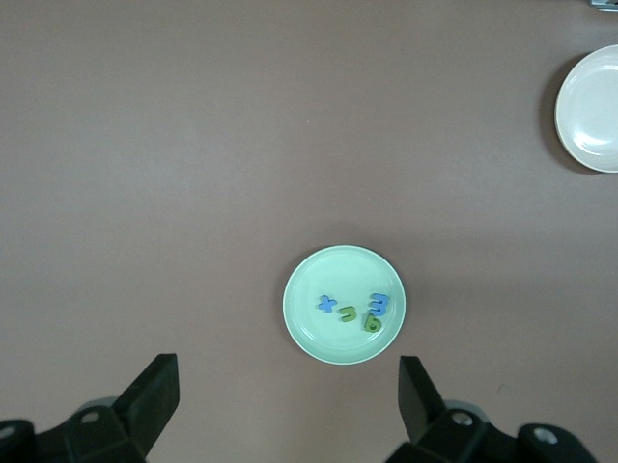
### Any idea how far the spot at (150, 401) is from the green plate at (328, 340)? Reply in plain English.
Approximately 21.0 inches.

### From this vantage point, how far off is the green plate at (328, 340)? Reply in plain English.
Somewhere near 25.1 inches.

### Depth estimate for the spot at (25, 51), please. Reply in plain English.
Approximately 23.0 inches.

